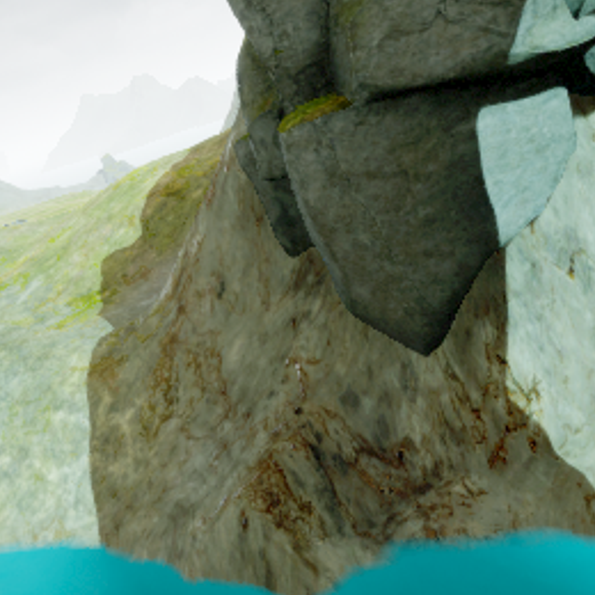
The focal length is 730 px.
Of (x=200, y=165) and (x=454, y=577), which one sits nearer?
(x=454, y=577)

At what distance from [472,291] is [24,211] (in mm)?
59972

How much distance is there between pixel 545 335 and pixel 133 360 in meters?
10.4

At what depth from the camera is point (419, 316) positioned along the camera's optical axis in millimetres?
15112

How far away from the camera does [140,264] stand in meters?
27.4

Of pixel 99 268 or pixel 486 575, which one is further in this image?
pixel 99 268

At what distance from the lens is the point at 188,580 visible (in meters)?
15.2

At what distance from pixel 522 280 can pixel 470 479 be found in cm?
398

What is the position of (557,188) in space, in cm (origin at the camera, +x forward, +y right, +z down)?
(1508, 470, -208)

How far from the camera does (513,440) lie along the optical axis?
15202 millimetres

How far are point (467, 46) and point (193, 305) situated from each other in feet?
31.7

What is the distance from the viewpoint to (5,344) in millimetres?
23549

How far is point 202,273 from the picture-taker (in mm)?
19562

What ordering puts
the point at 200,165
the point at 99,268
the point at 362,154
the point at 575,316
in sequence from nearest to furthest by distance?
the point at 362,154 → the point at 575,316 → the point at 99,268 → the point at 200,165

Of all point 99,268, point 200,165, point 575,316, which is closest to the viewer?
point 575,316

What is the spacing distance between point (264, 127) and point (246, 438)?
6693mm

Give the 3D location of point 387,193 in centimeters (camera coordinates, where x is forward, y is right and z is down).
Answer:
(1422, 154, -196)

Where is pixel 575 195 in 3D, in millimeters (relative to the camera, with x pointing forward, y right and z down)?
(15004, 4989, -1934)

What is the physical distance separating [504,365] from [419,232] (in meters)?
3.10

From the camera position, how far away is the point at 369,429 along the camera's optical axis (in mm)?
15743

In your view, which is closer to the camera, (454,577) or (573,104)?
(454,577)

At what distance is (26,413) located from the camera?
798 inches

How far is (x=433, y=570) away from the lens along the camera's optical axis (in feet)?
47.4
